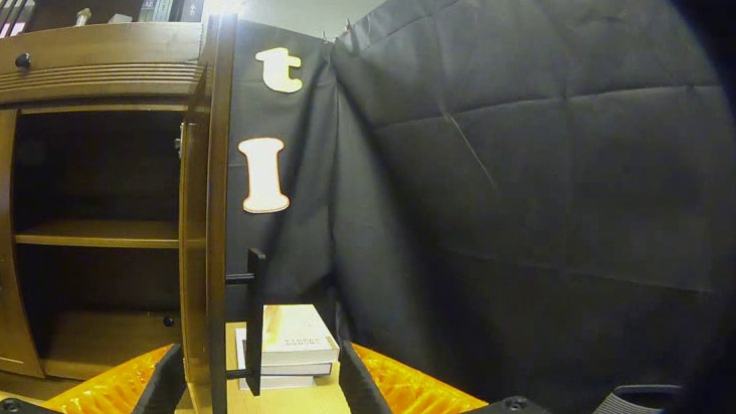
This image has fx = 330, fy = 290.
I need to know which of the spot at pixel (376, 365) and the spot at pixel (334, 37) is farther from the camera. The spot at pixel (334, 37)
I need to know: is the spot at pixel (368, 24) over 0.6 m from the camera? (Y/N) Y
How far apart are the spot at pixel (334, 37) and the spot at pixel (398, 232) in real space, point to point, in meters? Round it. Roughly 1.16 m
